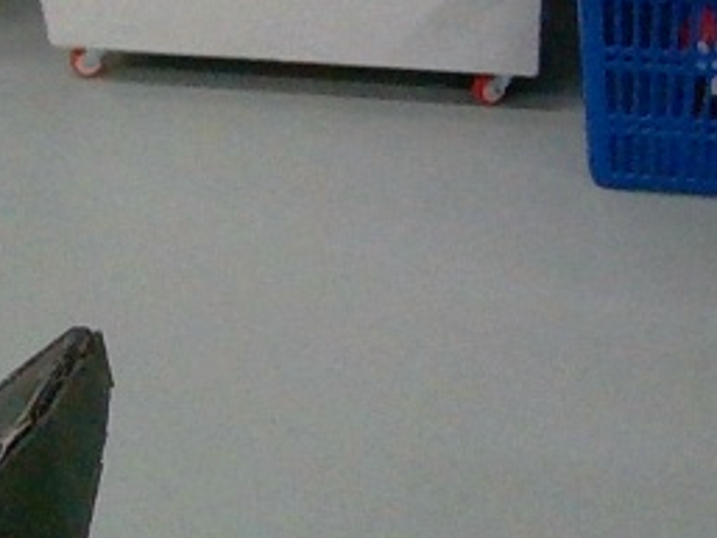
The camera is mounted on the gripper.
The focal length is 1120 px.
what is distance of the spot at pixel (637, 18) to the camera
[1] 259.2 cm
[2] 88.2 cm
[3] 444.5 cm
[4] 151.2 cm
2
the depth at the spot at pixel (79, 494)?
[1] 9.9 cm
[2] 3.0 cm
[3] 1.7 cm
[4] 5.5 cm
1
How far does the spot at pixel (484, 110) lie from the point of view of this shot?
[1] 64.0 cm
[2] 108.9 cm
2
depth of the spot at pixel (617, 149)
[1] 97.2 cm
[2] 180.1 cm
1
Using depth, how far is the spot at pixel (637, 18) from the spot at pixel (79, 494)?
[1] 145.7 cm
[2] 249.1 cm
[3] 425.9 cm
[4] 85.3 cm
4
